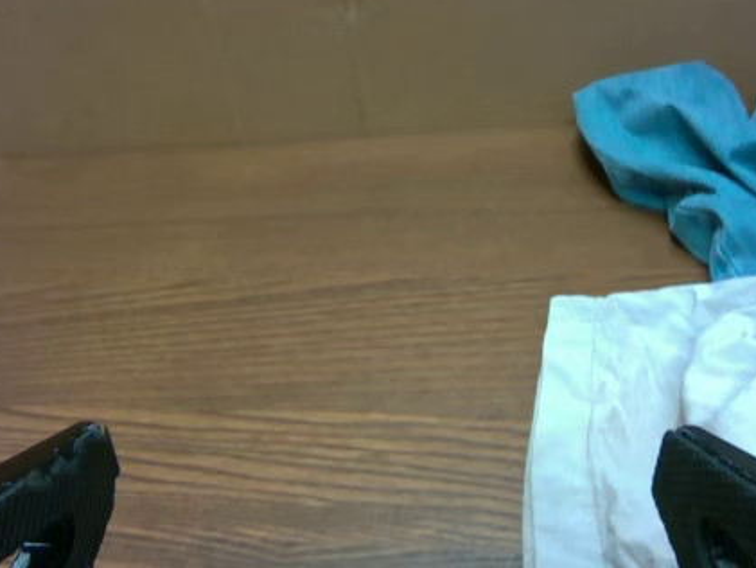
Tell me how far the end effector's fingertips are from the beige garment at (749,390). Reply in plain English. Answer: The gap from the gripper tips to the beige garment at (749,390) is around 18.5 cm.
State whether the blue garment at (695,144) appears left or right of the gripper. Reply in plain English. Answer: To grasp the blue garment at (695,144), the jaws have to slide right.
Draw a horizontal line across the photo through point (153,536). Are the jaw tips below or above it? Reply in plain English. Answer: The jaw tips appear above point (153,536) in the photo.
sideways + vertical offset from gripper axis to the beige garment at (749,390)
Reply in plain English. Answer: The alignment correction needed for the beige garment at (749,390) in the tool frame is 13.7 cm right and 7.0 cm down.
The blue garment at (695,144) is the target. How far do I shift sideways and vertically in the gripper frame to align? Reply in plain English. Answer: In the tool frame, pointing the fingers straight at the blue garment at (695,144) calls for a shift of 22.8 cm right and 4.1 cm down.
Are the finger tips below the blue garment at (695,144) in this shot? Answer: Yes.
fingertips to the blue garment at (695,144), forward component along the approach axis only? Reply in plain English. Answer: The forward distance from the fingertips along the gripper's pointing direction to the blue garment at (695,144) is 35.0 cm.
